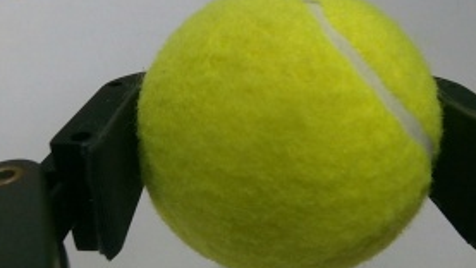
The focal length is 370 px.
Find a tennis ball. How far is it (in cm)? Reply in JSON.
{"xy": [291, 114], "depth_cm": 5.1}
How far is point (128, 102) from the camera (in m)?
0.085
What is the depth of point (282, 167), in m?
0.052
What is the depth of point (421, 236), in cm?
20.5
